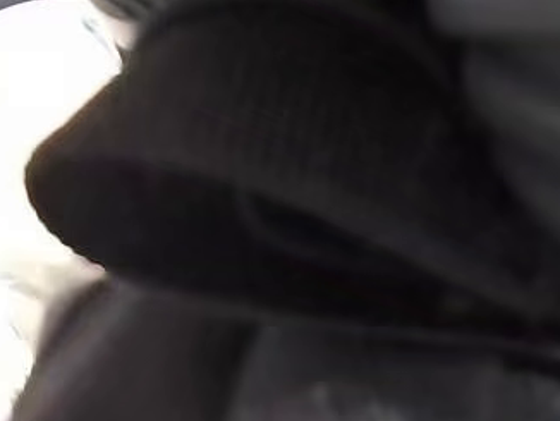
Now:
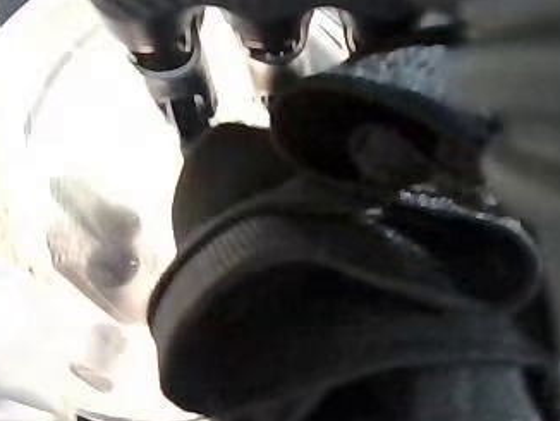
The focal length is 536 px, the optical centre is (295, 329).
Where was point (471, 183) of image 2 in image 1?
on the gripper
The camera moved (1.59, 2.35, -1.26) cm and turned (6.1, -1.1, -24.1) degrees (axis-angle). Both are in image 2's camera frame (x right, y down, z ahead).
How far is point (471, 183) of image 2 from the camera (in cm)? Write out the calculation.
In image 1: it moves with the camera, so can't triangulate
Depth ≈ 7.8 cm
